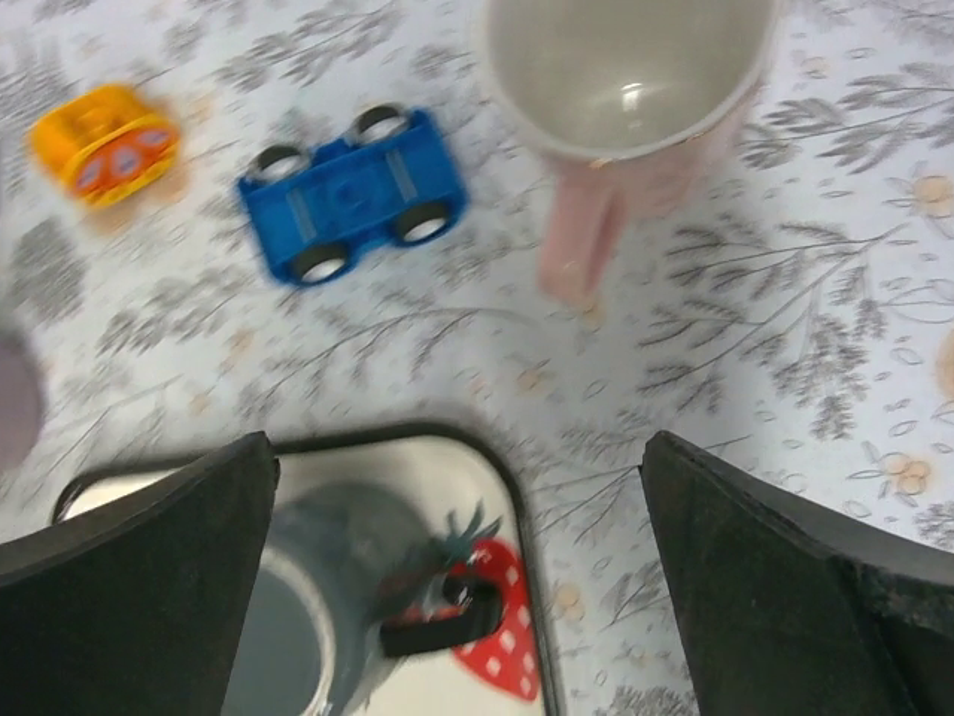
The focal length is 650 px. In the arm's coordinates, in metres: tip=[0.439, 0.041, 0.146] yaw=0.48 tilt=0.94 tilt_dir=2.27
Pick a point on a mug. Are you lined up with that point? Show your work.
Mug: pixel (619, 78)
Where the gripper would land if it went straight down: (553, 418)
Error right in the image: about 0.031 m
Error up in the image: about 0.148 m
Image right, in the arm's axes = (cos(yaw), sin(yaw)) = (cos(0.48), sin(0.48)) = (0.887, 0.462)
Image up, in the arm's axes = (-sin(yaw), cos(yaw)) = (-0.462, 0.887)
Move = error right * image right + error up * image up = 0.031 * (0.887, 0.462) + 0.148 * (-0.462, 0.887) = (-0.041, 0.146) m
Goal = tip + move = (0.439, 0.041) + (-0.041, 0.146) = (0.398, 0.187) m
Distance to move = sqrt((-0.041)^2 + 0.146^2) = 0.152 m
Lined up (within 0.02 m)? 0.152 >= 0.02, so no
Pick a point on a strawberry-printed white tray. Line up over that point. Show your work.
Strawberry-printed white tray: pixel (488, 679)
Where the gripper would land if it went straight down: (553, 418)
Error right in the image: about -0.030 m
Error up in the image: about -0.118 m
Image right, in the arm's axes = (cos(yaw), sin(yaw)) = (cos(0.48), sin(0.48)) = (0.887, 0.462)
Image up, in the arm's axes = (-sin(yaw), cos(yaw)) = (-0.462, 0.887)
Move = error right * image right + error up * image up = -0.030 * (0.887, 0.462) + (-0.118) * (-0.462, 0.887) = (0.028, -0.119) m
Goal = tip + move = (0.439, 0.041) + (0.028, -0.119) = (0.467, -0.078) m
Distance to move = sqrt(0.028^2 + (-0.119)^2) = 0.122 m
Lined up to begin with (within 0.02 m)? 0.122 >= 0.02, so no
